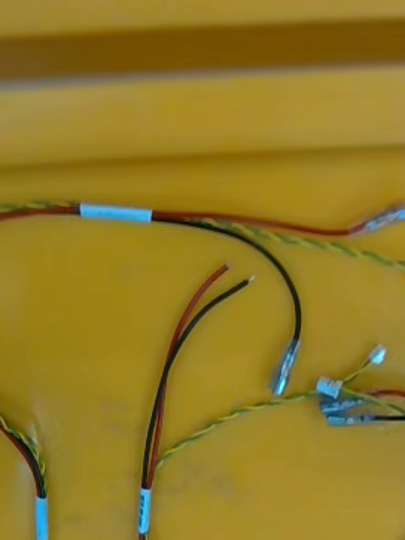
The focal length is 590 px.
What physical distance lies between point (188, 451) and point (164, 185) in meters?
0.106

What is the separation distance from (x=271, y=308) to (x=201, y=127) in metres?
0.099

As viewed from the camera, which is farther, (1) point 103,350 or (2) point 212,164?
(1) point 103,350

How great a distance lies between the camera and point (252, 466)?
23.1cm

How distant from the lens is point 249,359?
212 millimetres

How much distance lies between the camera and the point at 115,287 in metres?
0.201

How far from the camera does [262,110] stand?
0.383 feet

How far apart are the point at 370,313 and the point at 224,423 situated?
6.9 centimetres

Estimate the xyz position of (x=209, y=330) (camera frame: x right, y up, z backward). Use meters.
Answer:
(0.002, -0.022, -0.208)

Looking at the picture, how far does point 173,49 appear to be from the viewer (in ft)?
0.379

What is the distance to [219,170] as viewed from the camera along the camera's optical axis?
18.6 centimetres

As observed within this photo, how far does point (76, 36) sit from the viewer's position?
4.55 inches

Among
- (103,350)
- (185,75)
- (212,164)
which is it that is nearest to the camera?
(185,75)

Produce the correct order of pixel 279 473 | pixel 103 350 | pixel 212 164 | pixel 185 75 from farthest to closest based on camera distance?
pixel 279 473
pixel 103 350
pixel 212 164
pixel 185 75

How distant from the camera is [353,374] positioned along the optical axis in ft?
0.697

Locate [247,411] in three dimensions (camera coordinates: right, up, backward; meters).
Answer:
(0.017, -0.053, -0.220)

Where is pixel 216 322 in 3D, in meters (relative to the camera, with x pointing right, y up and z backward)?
(0.005, -0.018, -0.206)

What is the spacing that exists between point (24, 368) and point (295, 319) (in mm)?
100

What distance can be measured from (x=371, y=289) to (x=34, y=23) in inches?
5.42

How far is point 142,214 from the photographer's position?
0.189 metres

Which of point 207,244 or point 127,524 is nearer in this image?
point 207,244

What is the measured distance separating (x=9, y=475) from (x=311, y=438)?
0.122 metres

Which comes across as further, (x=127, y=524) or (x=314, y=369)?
(x=127, y=524)
